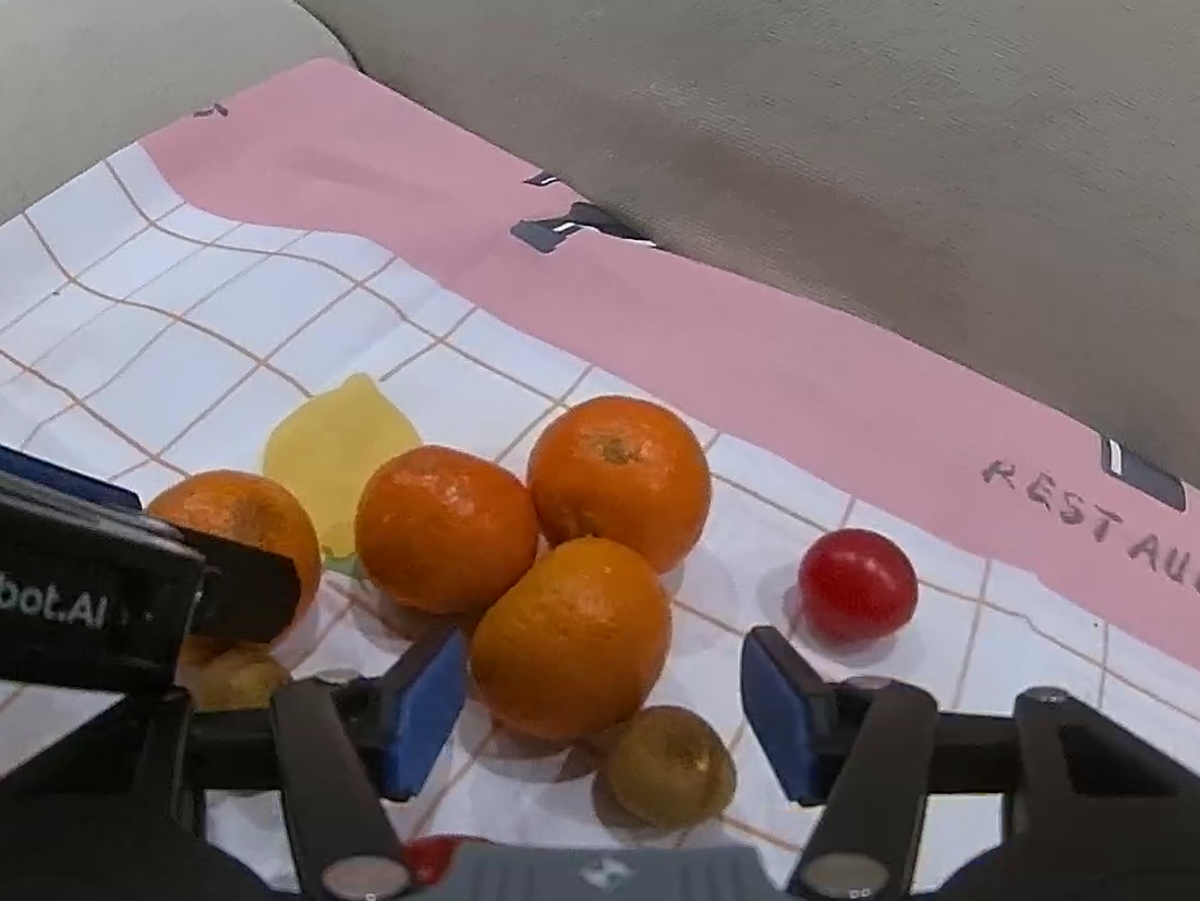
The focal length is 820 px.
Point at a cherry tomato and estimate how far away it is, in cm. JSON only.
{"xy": [859, 583], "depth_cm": 19.8}
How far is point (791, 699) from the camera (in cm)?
10.4
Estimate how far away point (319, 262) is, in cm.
28.7
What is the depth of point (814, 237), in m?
0.347
